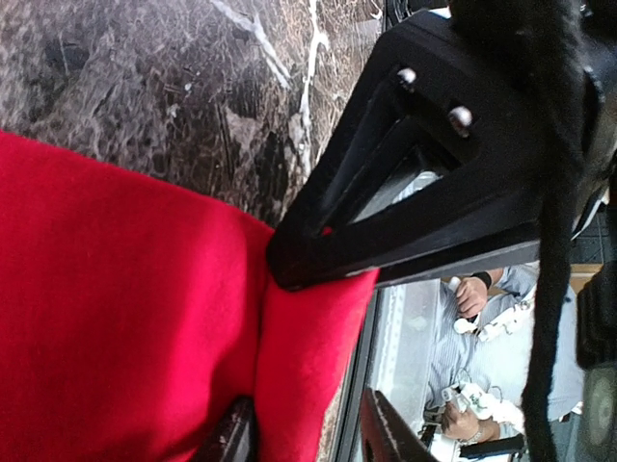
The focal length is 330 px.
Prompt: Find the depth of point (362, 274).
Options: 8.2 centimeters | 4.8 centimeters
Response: 8.2 centimeters

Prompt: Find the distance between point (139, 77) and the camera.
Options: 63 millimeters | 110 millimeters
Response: 63 millimeters

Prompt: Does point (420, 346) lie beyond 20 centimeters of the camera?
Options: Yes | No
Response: Yes

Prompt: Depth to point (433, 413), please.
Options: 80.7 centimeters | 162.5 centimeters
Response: 80.7 centimeters

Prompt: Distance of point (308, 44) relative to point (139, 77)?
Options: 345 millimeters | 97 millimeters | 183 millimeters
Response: 97 millimeters

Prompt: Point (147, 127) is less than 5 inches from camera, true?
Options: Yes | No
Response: Yes

